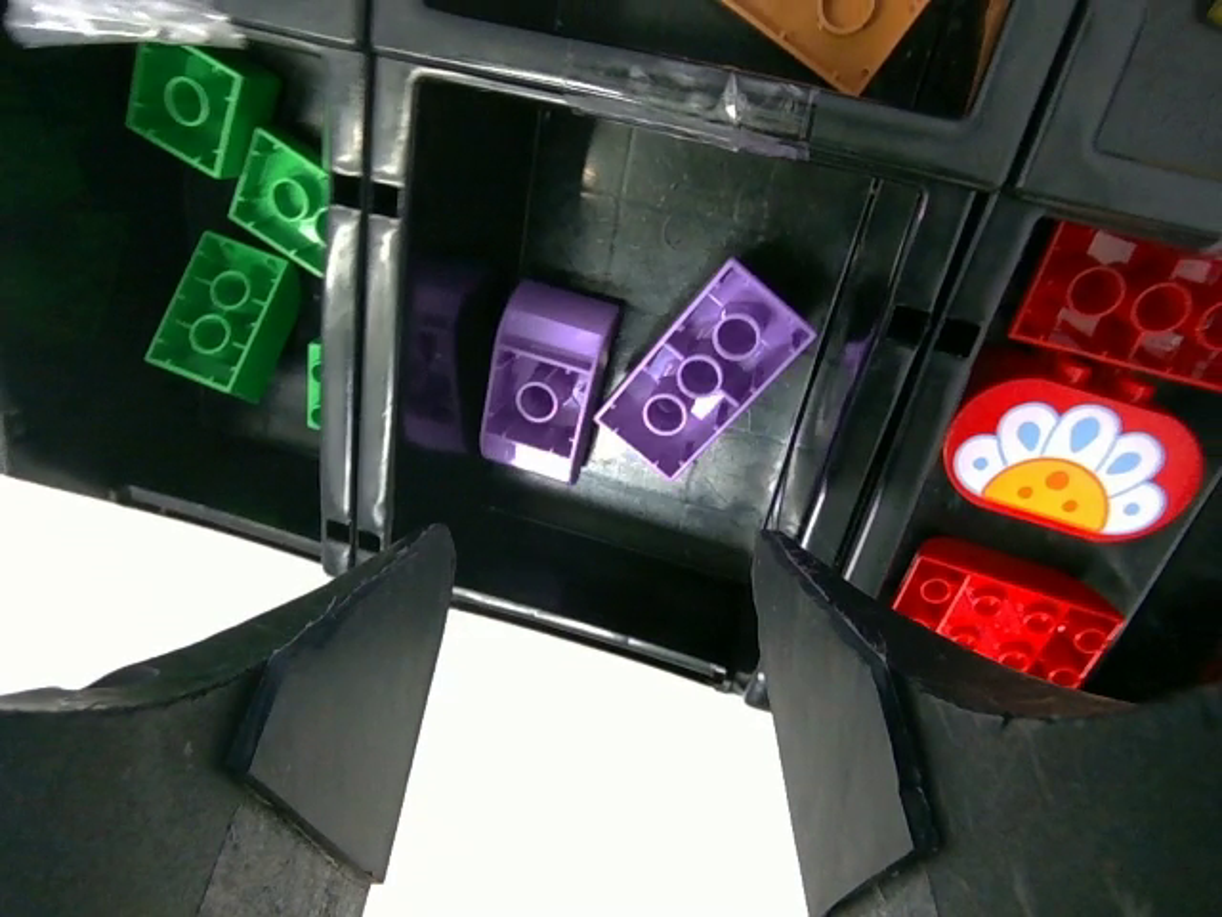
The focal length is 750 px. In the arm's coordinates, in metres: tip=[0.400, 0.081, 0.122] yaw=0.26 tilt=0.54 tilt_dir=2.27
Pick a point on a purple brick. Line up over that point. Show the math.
Purple brick: at (736, 339)
Going straight down, the gripper lands at: (677, 416)
Gap right in the image ≈ 0.016 m
Gap up in the image ≈ 0.024 m
Image right, in the arm's axes = (cos(yaw), sin(yaw)) = (cos(0.26), sin(0.26)) = (0.966, 0.257)
Image up, in the arm's axes = (-sin(yaw), cos(yaw)) = (-0.257, 0.966)
Move = gap right × image right + gap up × image up = 0.016 × (0.966, 0.257) + 0.024 × (-0.257, 0.966) = (0.009, 0.027) m
New position = tip + move = (0.400, 0.081) + (0.009, 0.027) = (0.409, 0.108) m
Length of the move = √(0.009² + 0.027²) = 0.028 m
Lined up to begin with (within 0.02 m)? 0.028 ≥ 0.02, so no
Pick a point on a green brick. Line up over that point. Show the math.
Green brick: at (231, 316)
Going straight down, the gripper lands at: (677, 416)
Gap right in the image ≈ -0.150 m
Gap up in the image ≈ 0.023 m
Image right, in the arm's axes = (cos(yaw), sin(yaw)) = (cos(0.26), sin(0.26)) = (0.966, 0.257)
Image up, in the arm's axes = (-sin(yaw), cos(yaw)) = (-0.257, 0.966)
Move = gap right × image right + gap up × image up = -0.150 × (0.966, 0.257) + 0.023 × (-0.257, 0.966) = (-0.151, -0.016) m
New position = tip + move = (0.400, 0.081) + (-0.151, -0.016) = (0.249, 0.065) m
Length of the move = √((-0.151)² + (-0.016)²) = 0.152 m
Lined up to begin with (within 0.02 m)? 0.152 ≥ 0.02, so no
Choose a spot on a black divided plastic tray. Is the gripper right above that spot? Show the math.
Black divided plastic tray: at (503, 180)
Going straight down, the gripper lands at: (677, 416)
Gap right in the image ≈ -0.049 m
Gap up in the image ≈ 0.066 m
Image right, in the arm's axes = (cos(yaw), sin(yaw)) = (cos(0.26), sin(0.26)) = (0.966, 0.257)
Image up, in the arm's axes = (-sin(yaw), cos(yaw)) = (-0.257, 0.966)
Move = gap right × image right + gap up × image up = -0.049 × (0.966, 0.257) + 0.066 × (-0.257, 0.966) = (-0.064, 0.051) m
New position = tip + move = (0.400, 0.081) + (-0.064, 0.051) = (0.336, 0.132) m
Length of the move = √((-0.064)² + 0.051²) = 0.082 m
Lined up (within 0.02 m)? 0.082 ≥ 0.02, so no
